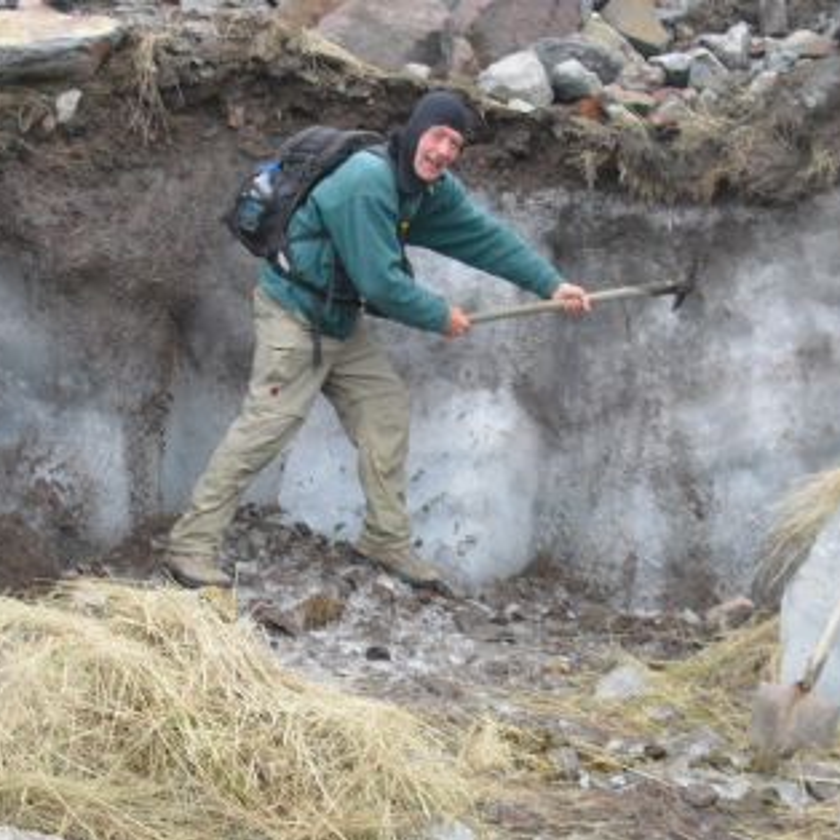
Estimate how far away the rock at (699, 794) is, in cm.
522.7
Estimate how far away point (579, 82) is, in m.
8.469
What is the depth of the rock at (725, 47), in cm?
918.8
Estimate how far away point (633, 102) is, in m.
8.539
